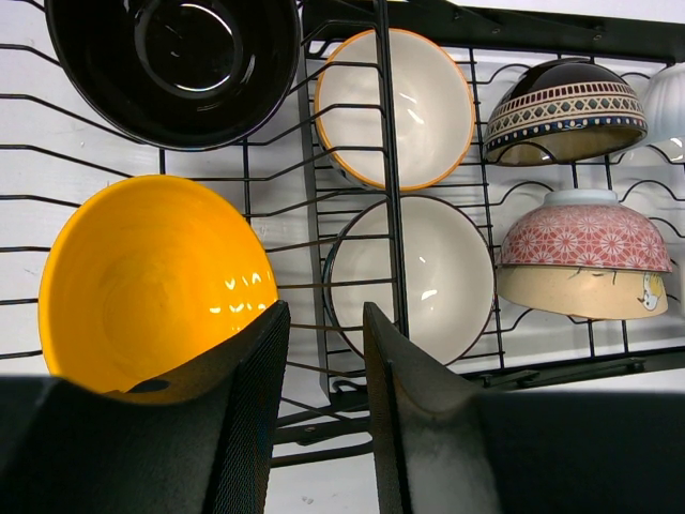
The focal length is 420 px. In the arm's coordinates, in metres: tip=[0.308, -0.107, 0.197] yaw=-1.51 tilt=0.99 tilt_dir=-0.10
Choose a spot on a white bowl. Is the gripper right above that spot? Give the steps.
White bowl: pixel (431, 91)
Going straight down, the gripper lands at: (278, 302)
Offset right in the picture: about 0.100 m
Offset up in the picture: about 0.153 m
Picture right, in the arm's axes = (cos(yaw), sin(yaw)) = (cos(-1.51), sin(-1.51)) = (0.061, -0.998)
Picture up, in the arm's axes = (-sin(yaw), cos(yaw)) = (0.998, 0.061)
Move = offset right * picture right + offset up * picture up = 0.100 * (0.061, -0.998) + 0.153 * (0.998, 0.061) = (0.159, -0.090) m
Goal = tip + move = (0.308, -0.107) + (0.159, -0.090) = (0.467, -0.197) m
Length of the move = sqrt(0.159^2 + (-0.090)^2) = 0.183 m
Lined up (within 0.02 m)? 0.183 >= 0.02, so no
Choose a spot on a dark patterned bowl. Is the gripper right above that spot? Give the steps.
Dark patterned bowl: pixel (572, 111)
Going straight down, the gripper lands at: (278, 302)
Offset right in the picture: about 0.178 m
Offset up in the picture: about 0.126 m
Picture right, in the arm's axes = (cos(yaw), sin(yaw)) = (cos(-1.51), sin(-1.51)) = (0.061, -0.998)
Picture up, in the arm's axes = (-sin(yaw), cos(yaw)) = (0.998, 0.061)
Move = offset right * picture right + offset up * picture up = 0.178 * (0.061, -0.998) + 0.126 * (0.998, 0.061) = (0.137, -0.170) m
Goal = tip + move = (0.308, -0.107) + (0.137, -0.170) = (0.445, -0.277) m
Length of the move = sqrt(0.137^2 + (-0.170)^2) = 0.218 m
Lined up (within 0.02 m)? 0.218 >= 0.02, so no
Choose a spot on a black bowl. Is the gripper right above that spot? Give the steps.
Black bowl: pixel (186, 74)
Going straight down, the gripper lands at: (278, 302)
Offset right in the picture: about -0.064 m
Offset up in the picture: about 0.132 m
Picture right, in the arm's axes = (cos(yaw), sin(yaw)) = (cos(-1.51), sin(-1.51)) = (0.061, -0.998)
Picture up, in the arm's axes = (-sin(yaw), cos(yaw)) = (0.998, 0.061)
Move = offset right * picture right + offset up * picture up = -0.064 * (0.061, -0.998) + 0.132 * (0.998, 0.061) = (0.128, 0.072) m
Goal = tip + move = (0.308, -0.107) + (0.128, 0.072) = (0.436, -0.035) m
Length of the move = sqrt(0.128^2 + 0.072^2) = 0.147 m
Lined up (within 0.02 m)? 0.147 >= 0.02, so no
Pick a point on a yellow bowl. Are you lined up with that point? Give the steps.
Yellow bowl: pixel (157, 272)
Going straight down, the gripper lands at: (278, 302)
Offset right in the picture: about -0.071 m
Offset up in the picture: about 0.015 m
Picture right, in the arm's axes = (cos(yaw), sin(yaw)) = (cos(-1.51), sin(-1.51)) = (0.061, -0.998)
Picture up, in the arm's axes = (-sin(yaw), cos(yaw)) = (0.998, 0.061)
Move = offset right * picture right + offset up * picture up = -0.071 * (0.061, -0.998) + 0.015 * (0.998, 0.061) = (0.011, 0.072) m
Goal = tip + move = (0.308, -0.107) + (0.011, 0.072) = (0.319, -0.035) m
Length of the move = sqrt(0.011^2 + 0.072^2) = 0.073 m
Lined up (within 0.02 m)? 0.073 >= 0.02, so no
